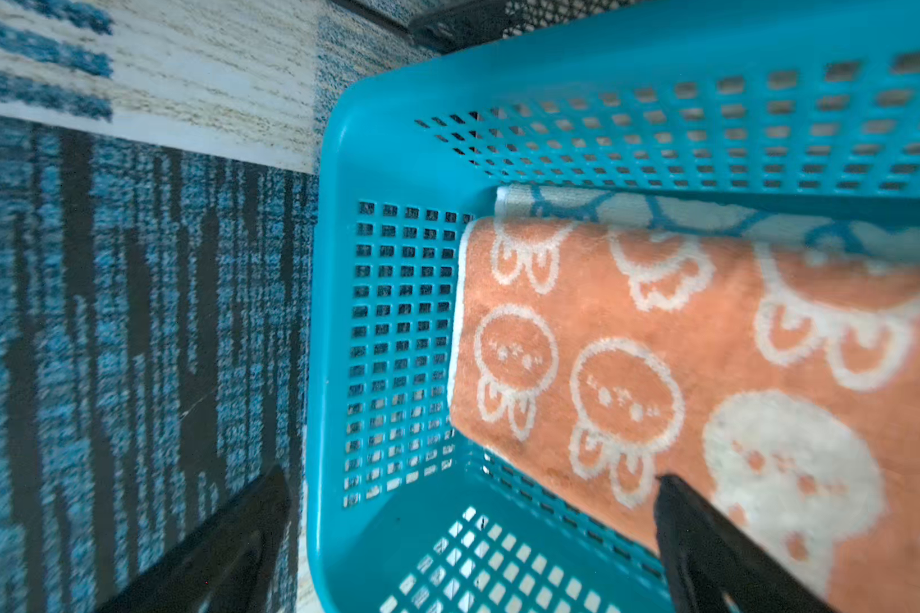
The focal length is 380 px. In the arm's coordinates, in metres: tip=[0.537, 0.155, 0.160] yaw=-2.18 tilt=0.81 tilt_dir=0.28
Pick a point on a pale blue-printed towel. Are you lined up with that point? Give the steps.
Pale blue-printed towel: pixel (680, 212)
Going straight down, the gripper lands at: (610, 399)
Gap right in the image ≈ 0.028 m
Gap up in the image ≈ 0.080 m
Image right, in the arm's axes = (cos(yaw), sin(yaw)) = (cos(-2.18), sin(-2.18)) = (-0.572, -0.820)
Image up, in the arm's axes = (-sin(yaw), cos(yaw)) = (0.820, -0.572)
Move = gap right * image right + gap up * image up = 0.028 * (-0.572, -0.820) + 0.080 * (0.820, -0.572) = (0.050, -0.069) m
Goal = tip + move = (0.537, 0.155) + (0.050, -0.069) = (0.587, 0.086) m
Length of the move = sqrt(0.050^2 + (-0.069)^2) = 0.085 m
Lined up (within 0.02 m)? 0.085 >= 0.02, so no
